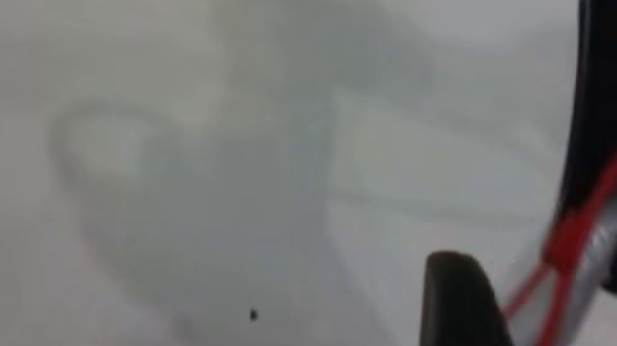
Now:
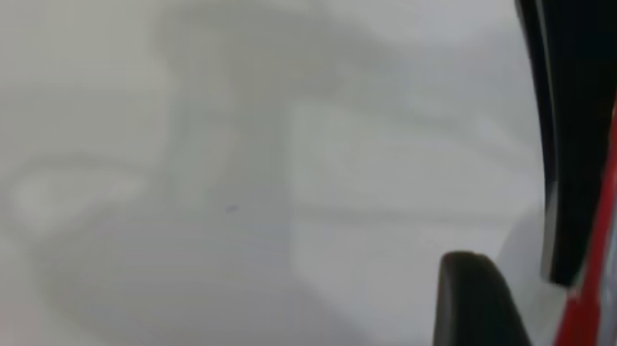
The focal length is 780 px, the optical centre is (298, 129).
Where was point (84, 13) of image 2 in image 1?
out of view
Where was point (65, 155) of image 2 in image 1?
[132, 28]
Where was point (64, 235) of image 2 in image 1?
[123, 97]
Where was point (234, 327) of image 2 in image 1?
[264, 207]
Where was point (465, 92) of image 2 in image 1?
[502, 49]
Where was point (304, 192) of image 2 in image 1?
[341, 106]
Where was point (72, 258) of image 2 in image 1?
[128, 118]
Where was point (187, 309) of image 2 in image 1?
[224, 183]
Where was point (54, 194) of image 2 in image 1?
[118, 60]
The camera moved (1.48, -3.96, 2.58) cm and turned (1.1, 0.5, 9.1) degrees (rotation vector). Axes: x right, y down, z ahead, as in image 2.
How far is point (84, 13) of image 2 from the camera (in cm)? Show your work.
Same point in image 1: out of view, so can't triangulate
Depth ≈ 40.7 cm
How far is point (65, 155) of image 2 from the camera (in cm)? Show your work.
Same point in image 1: (132, 28)
Lens distortion: small
With the camera's turn undone = (132, 28) rotated by (-1.1, -0.5, -9.1) degrees = (113, 71)
Shift in y = 71 - 155 = -84 px
Pixels from centre = 71 - 129 = -58 px
Depth = (focal length × move down - pixels from centre × move ahead) / shift = (780 × (-3.96) - (-58) × 2.58) / (-84) = (-3088.8 - (-149.64)) / (-84) = -2939.16 / (-84) = 35.0 cm
